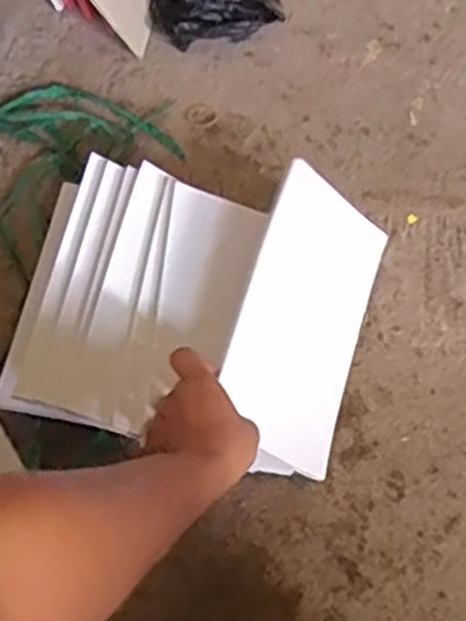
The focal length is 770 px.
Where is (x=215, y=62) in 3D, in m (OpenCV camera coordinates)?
(-0.025, -0.342, 1.030)

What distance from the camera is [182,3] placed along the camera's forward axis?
1028mm

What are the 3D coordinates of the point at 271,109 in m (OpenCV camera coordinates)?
(0.051, -0.266, 0.992)

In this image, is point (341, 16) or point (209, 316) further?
point (341, 16)

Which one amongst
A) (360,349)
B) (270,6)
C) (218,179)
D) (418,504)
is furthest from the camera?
(270,6)

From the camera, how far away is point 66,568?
39.5 centimetres

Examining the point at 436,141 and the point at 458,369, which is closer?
the point at 458,369

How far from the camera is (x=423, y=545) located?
2.407 feet

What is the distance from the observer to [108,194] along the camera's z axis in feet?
2.67

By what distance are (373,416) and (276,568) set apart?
176 mm

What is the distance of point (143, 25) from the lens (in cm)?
105.6

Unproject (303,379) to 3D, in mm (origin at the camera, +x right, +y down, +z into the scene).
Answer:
(69, 66, 761)

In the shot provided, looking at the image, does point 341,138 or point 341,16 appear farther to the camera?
point 341,16

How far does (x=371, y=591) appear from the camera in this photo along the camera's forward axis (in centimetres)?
71.5

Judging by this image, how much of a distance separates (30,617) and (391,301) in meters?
0.57

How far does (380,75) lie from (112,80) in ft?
1.20

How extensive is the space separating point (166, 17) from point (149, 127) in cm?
18.9

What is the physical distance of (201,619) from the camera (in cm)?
71.1

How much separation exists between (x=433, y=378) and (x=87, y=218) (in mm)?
401

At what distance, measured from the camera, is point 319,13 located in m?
1.07

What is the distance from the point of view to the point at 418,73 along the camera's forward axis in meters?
1.01

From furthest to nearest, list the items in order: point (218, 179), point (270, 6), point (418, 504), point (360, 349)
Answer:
point (270, 6) → point (218, 179) → point (360, 349) → point (418, 504)

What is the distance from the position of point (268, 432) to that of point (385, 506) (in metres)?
0.14
